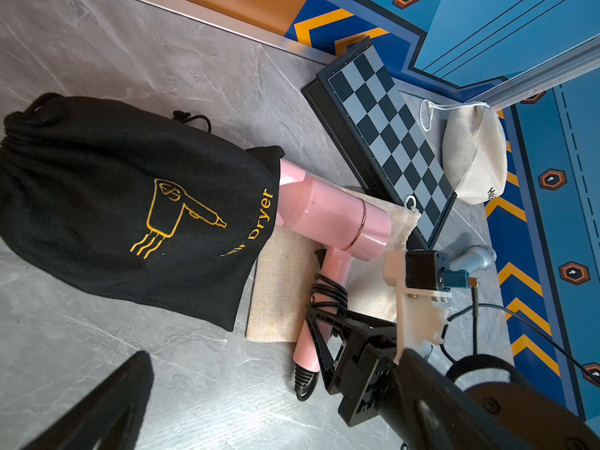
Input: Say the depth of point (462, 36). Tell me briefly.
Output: Depth: 18.9 inches.
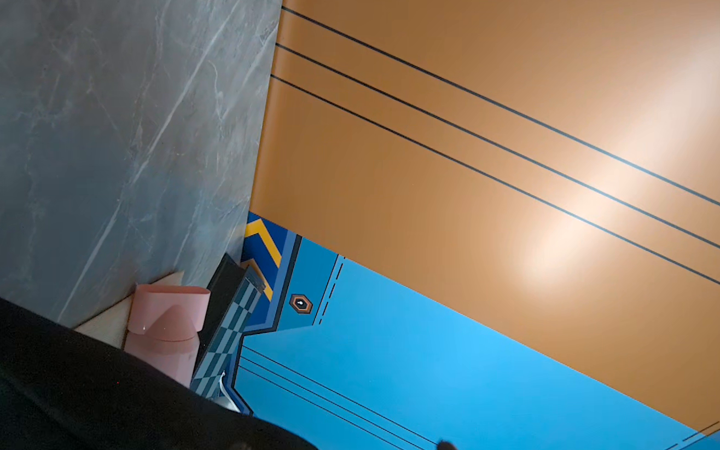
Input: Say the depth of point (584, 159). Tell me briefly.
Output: Depth: 17.0 inches.
